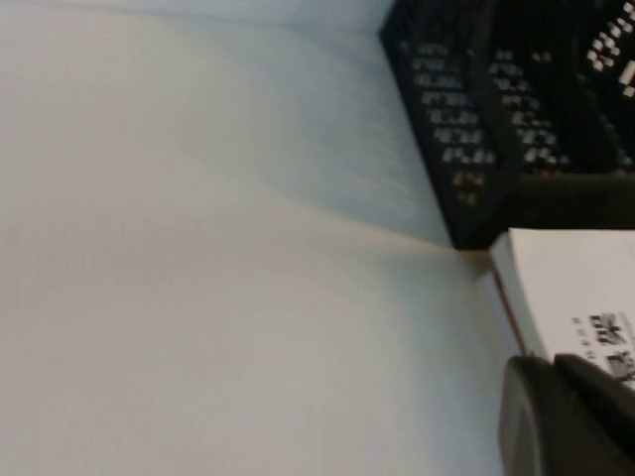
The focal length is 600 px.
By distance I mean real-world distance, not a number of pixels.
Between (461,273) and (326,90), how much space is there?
20.7 centimetres

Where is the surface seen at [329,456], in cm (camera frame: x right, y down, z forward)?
(0.9, 12.4, 35.2)

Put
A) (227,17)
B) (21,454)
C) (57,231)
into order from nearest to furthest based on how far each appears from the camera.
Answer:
1. (21,454)
2. (57,231)
3. (227,17)

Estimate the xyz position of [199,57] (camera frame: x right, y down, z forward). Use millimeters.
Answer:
(-99, -165, 526)

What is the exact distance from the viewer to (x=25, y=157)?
0.421 m

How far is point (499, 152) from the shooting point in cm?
44.8

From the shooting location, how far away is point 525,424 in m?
0.097

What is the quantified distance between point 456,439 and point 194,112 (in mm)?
315

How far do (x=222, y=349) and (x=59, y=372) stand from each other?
0.305ft

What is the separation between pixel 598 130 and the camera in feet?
1.803

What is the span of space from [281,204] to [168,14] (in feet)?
0.726

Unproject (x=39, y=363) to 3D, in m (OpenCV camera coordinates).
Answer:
(-0.155, 0.067, 0.342)

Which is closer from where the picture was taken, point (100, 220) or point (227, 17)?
point (100, 220)

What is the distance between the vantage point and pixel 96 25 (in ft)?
1.678

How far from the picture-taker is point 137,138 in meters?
0.457

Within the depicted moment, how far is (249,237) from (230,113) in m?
0.126

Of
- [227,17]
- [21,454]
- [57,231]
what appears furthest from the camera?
[227,17]

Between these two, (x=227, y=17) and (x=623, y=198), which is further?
(x=227, y=17)

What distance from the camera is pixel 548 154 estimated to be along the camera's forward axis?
22.44 inches

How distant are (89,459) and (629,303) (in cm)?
34.3

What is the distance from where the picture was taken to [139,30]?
0.523 metres

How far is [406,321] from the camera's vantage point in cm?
41.7

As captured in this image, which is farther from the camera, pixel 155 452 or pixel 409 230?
pixel 409 230
